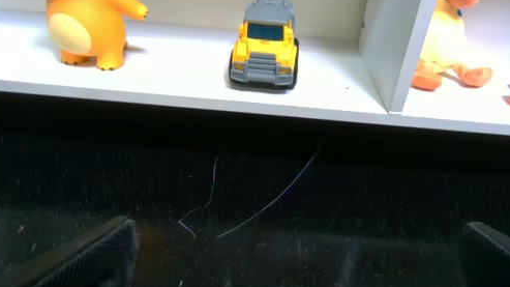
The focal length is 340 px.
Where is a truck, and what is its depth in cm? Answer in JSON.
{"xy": [265, 52], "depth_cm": 29.1}
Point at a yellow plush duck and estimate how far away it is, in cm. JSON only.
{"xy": [446, 42], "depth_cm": 33.8}
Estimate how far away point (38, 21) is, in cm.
42.6
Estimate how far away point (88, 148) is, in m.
0.374
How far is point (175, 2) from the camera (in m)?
0.437
